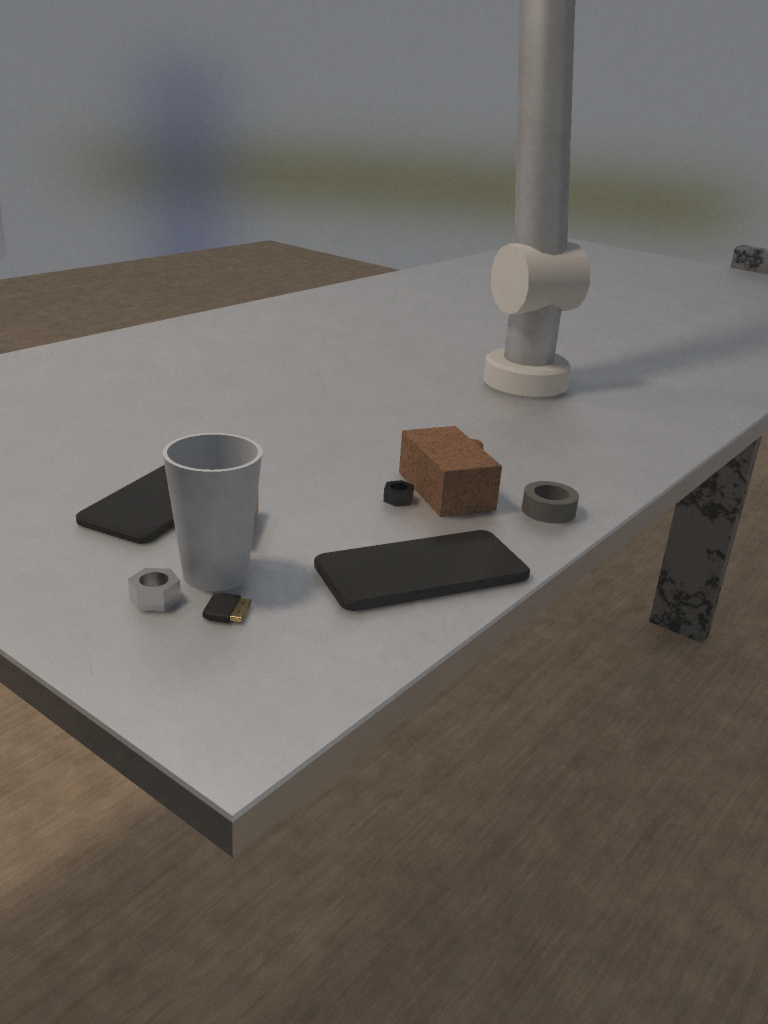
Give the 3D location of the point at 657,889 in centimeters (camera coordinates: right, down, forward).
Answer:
(48.7, 67.2, 162.6)

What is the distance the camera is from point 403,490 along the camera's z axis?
2.711 ft

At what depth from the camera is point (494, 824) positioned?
174.0 cm

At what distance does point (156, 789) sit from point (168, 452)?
0.797 feet

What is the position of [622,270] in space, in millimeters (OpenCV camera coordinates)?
(488, -494, 1866)

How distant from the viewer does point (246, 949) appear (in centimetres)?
146.7

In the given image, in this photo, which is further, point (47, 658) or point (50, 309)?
point (50, 309)

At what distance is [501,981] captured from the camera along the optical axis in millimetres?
1444

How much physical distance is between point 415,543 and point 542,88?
58.1 centimetres

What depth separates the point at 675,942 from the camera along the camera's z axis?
5.016 ft

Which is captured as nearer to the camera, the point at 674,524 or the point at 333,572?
the point at 333,572

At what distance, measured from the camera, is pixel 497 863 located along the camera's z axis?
5.433 ft

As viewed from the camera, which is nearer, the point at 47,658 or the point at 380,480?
the point at 47,658

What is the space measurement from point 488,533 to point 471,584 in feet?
0.280

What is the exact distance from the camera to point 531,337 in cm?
110.3

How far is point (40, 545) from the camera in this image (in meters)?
0.725

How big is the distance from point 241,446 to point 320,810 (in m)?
1.229
